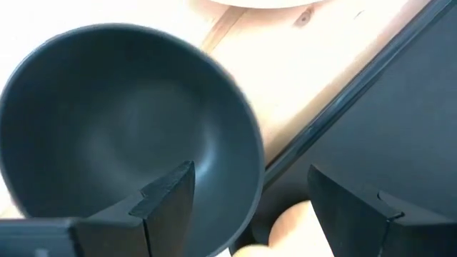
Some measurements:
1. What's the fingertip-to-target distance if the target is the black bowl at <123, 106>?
12.3 cm
